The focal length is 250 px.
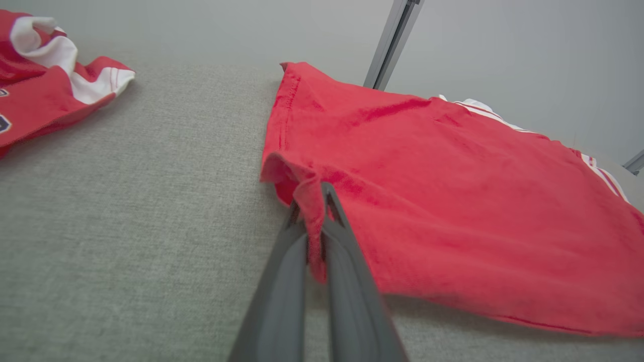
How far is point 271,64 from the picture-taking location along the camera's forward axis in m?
0.612

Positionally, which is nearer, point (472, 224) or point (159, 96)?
point (472, 224)

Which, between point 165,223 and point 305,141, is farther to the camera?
point 305,141

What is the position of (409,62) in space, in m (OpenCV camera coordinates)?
(0.227, -0.288, 0.635)

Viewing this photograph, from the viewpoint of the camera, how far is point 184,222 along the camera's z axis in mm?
135

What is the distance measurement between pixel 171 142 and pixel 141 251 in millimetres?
86

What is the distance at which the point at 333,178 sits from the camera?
0.172 m

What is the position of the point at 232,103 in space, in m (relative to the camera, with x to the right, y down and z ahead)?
(-0.086, -0.067, 0.235)

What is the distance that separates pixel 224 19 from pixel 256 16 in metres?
0.072

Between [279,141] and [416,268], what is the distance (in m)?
0.133

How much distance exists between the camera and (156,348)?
97mm

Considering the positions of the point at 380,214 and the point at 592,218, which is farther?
the point at 592,218

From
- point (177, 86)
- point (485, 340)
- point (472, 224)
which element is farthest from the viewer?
point (177, 86)

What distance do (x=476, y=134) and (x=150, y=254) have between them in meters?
0.347

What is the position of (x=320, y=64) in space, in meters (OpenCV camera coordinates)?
(-0.004, -0.276, 0.622)

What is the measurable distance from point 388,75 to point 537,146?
1.387 feet

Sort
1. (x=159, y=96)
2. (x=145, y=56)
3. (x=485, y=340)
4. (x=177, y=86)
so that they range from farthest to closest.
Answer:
(x=145, y=56) > (x=177, y=86) > (x=159, y=96) > (x=485, y=340)

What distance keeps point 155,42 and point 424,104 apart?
0.622 metres

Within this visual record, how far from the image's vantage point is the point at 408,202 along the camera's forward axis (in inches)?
7.01

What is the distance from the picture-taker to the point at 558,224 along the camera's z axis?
0.210 metres

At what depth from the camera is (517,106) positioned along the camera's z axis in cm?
73.0

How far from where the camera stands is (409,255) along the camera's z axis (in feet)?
0.448

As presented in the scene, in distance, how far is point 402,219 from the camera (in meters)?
0.158
